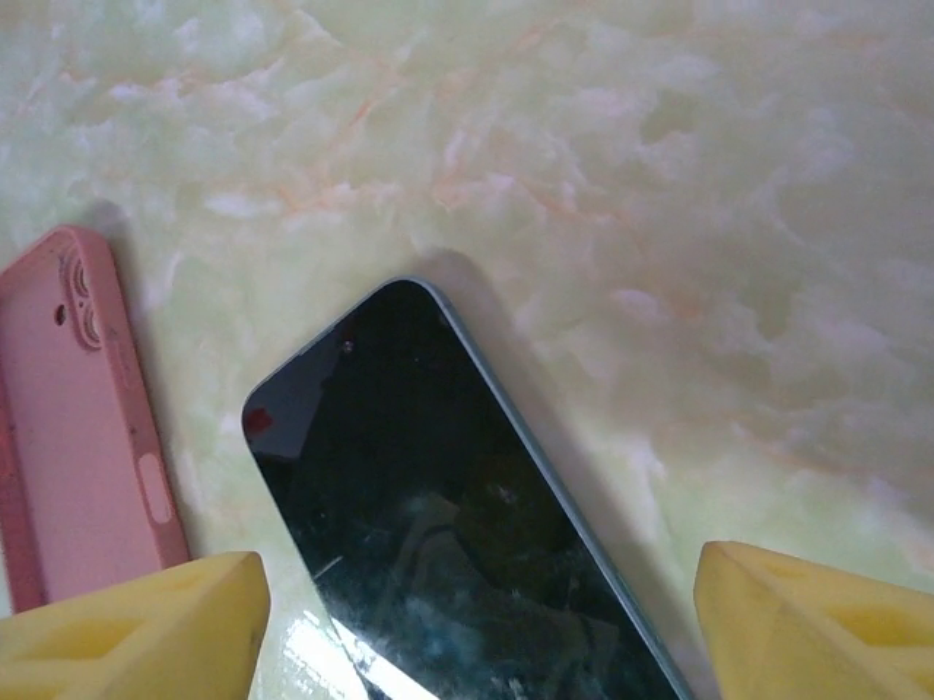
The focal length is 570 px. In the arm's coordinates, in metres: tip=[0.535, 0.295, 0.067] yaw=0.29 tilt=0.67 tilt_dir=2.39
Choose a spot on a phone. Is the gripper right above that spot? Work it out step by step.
Phone: at (464, 579)
Where the gripper would land: (544, 532)
Error right in the image: about -0.020 m
Error up in the image: about -0.012 m
Image right, in the arm's axes = (cos(yaw), sin(yaw)) = (cos(0.29), sin(0.29)) = (0.958, 0.286)
Image up, in the arm's axes = (-sin(yaw), cos(yaw)) = (-0.286, 0.958)
Move = error right * image right + error up * image up = -0.020 * (0.958, 0.286) + (-0.012) * (-0.286, 0.958) = (-0.016, -0.017) m
New position = tip + move = (0.535, 0.295) + (-0.016, -0.017) = (0.519, 0.278) m
Length of the move = sqrt((-0.016)^2 + (-0.017)^2) = 0.023 m
Lined up (within 0.02 m)? 0.023 >= 0.02, so no
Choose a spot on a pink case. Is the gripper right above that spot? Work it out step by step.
Pink case: at (89, 521)
Where the gripper would land: (544, 532)
Error right in the image: about -0.161 m
Error up in the image: about -0.005 m
Image right, in the arm's axes = (cos(yaw), sin(yaw)) = (cos(0.29), sin(0.29)) = (0.958, 0.286)
Image up, in the arm's axes = (-sin(yaw), cos(yaw)) = (-0.286, 0.958)
Move = error right * image right + error up * image up = -0.161 * (0.958, 0.286) + (-0.005) * (-0.286, 0.958) = (-0.153, -0.051) m
New position = tip + move = (0.535, 0.295) + (-0.153, -0.051) = (0.382, 0.244) m
Length of the move = sqrt((-0.153)^2 + (-0.051)^2) = 0.161 m
Lined up (within 0.02 m)? 0.161 >= 0.02, so no
